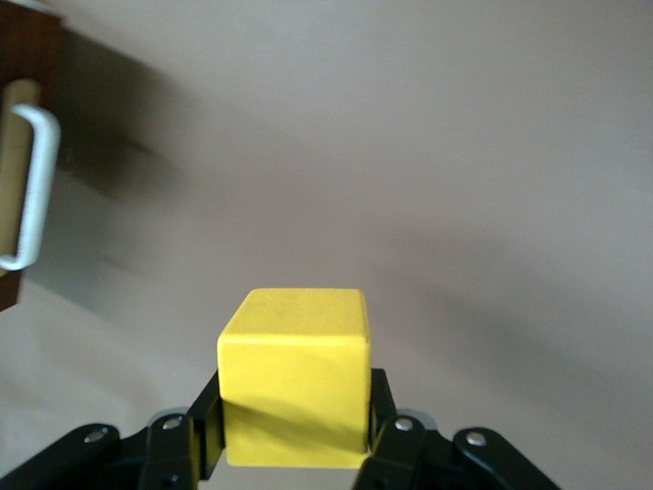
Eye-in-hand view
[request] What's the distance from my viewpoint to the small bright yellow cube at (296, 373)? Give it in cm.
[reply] 12.2cm
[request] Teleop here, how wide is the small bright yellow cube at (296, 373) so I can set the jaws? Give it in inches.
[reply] 1.9in
